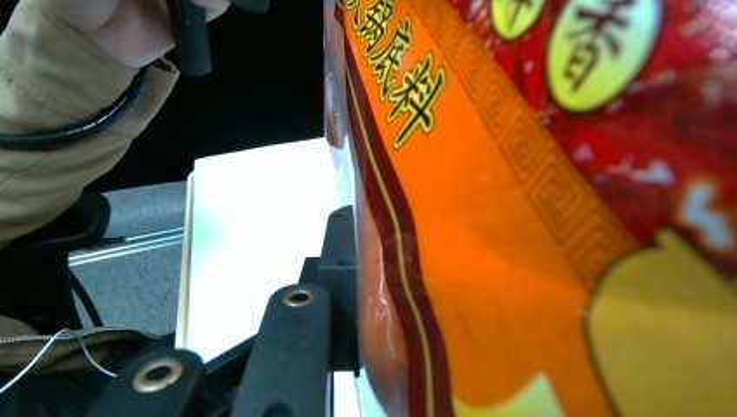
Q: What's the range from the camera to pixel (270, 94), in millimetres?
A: Close to 1183 millimetres.
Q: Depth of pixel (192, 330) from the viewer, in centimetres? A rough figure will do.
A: It's roughly 32 centimetres from the lens.
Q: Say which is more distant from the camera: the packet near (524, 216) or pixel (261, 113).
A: The more distant is pixel (261, 113).
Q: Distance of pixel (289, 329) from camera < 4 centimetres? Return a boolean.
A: False
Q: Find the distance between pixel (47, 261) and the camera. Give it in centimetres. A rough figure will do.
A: 39 centimetres from the camera.
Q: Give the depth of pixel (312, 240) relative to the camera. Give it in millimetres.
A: It's roughly 397 millimetres from the lens.
